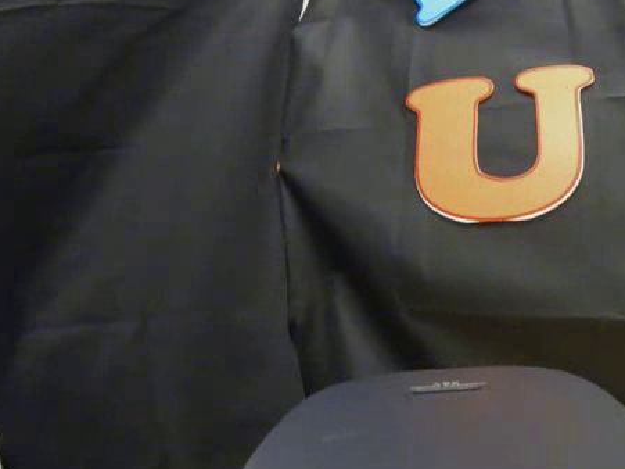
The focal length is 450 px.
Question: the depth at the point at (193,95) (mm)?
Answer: 829

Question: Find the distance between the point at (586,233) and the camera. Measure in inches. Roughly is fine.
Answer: 20

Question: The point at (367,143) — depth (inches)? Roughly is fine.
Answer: 31

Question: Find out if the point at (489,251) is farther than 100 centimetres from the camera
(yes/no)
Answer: No.

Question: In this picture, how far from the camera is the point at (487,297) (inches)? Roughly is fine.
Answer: 23

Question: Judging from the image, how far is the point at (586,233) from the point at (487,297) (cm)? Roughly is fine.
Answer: 18

